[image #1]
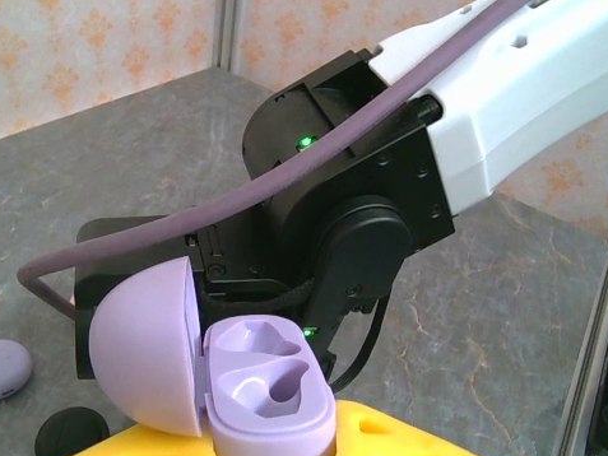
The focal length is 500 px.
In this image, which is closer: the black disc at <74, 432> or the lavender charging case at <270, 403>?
The lavender charging case.
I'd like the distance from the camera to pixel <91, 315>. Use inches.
7.3 in.
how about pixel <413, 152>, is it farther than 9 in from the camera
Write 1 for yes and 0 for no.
0
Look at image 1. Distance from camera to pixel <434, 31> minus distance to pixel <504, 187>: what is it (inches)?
-23.9 in.
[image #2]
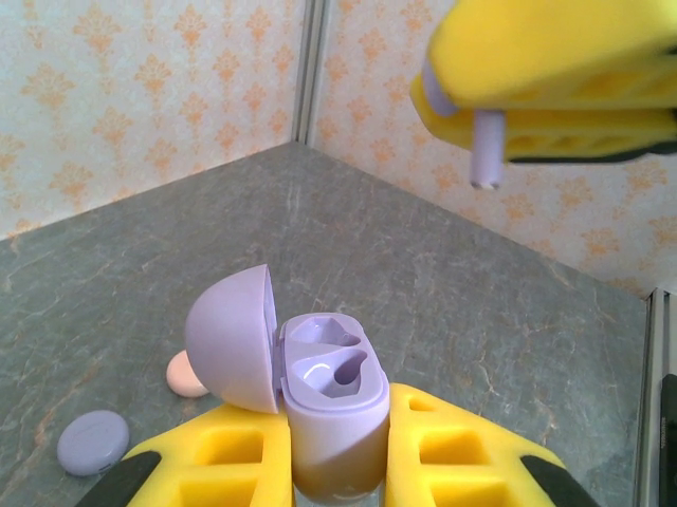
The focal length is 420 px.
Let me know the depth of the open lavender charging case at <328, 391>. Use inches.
3.2 in.
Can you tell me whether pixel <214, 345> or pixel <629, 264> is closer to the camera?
Pixel <214, 345>.
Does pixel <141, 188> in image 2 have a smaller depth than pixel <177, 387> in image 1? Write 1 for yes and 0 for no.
0
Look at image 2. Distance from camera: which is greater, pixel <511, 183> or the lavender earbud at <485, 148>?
Pixel <511, 183>.
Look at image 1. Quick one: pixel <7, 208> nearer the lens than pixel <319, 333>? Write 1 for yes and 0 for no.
0
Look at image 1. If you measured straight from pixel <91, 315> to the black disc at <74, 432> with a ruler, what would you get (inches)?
8.0 in.
